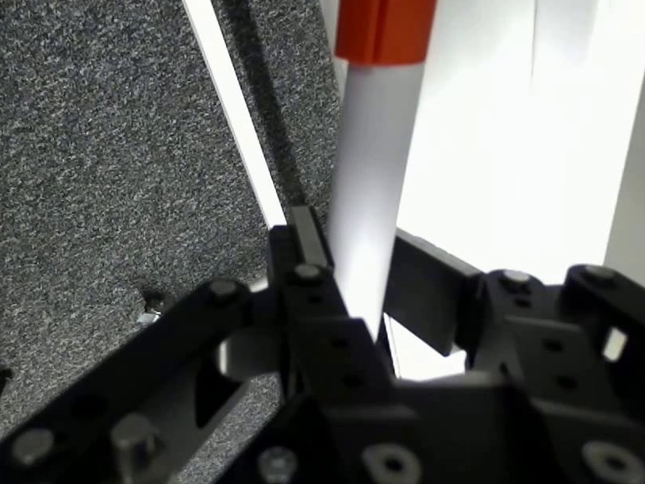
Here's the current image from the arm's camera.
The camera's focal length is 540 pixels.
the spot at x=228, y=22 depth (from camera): 79.3 centimetres
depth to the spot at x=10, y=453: 7.6 centimetres
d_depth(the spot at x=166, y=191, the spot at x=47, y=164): 12.5 centimetres
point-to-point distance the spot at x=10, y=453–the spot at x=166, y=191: 84.1 centimetres
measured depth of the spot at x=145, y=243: 91.3 centimetres
